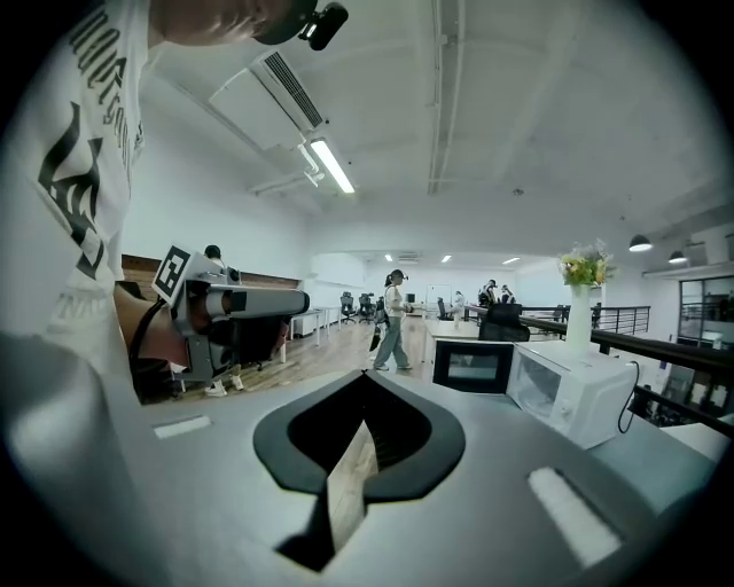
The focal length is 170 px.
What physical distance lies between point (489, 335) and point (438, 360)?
880 mm

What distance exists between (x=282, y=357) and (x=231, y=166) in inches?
123.94

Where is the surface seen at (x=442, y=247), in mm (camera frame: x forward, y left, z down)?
(3354, -1517, -897)

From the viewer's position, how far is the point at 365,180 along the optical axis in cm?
307.8

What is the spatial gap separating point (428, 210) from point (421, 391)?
3.915m

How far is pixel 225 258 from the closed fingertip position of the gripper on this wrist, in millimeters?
2979

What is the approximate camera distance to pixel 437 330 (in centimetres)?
210.6

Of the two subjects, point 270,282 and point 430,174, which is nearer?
point 430,174

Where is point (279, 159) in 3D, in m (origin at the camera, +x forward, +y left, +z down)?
(2.114, 1.371, -2.011)

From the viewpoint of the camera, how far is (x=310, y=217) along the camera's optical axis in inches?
159.31

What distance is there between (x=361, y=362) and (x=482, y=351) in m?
2.453

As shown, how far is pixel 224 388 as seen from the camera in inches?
58.13

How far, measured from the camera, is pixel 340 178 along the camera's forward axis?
2.324 metres

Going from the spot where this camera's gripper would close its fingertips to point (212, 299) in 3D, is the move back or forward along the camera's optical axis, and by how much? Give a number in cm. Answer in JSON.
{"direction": "forward", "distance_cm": 3.2}

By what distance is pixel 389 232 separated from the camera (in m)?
3.617

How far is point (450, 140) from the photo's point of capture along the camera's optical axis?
6.121 ft

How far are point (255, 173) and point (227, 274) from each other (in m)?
3.339

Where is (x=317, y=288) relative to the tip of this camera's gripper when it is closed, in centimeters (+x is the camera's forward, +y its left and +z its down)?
(429.0, 133.1, -10.9)

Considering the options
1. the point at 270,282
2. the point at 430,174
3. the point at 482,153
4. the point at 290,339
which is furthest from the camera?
the point at 290,339

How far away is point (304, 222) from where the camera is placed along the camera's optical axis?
3.869 metres

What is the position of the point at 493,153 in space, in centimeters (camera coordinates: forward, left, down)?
(194.1, -198.2, -217.9)

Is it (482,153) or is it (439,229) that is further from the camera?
(439,229)

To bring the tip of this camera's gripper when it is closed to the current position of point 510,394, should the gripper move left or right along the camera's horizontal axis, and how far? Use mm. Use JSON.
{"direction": "right", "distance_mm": 624}

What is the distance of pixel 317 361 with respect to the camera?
2.740 m

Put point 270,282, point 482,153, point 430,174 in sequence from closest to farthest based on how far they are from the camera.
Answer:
point 482,153, point 430,174, point 270,282

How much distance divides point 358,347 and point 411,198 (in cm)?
340.2
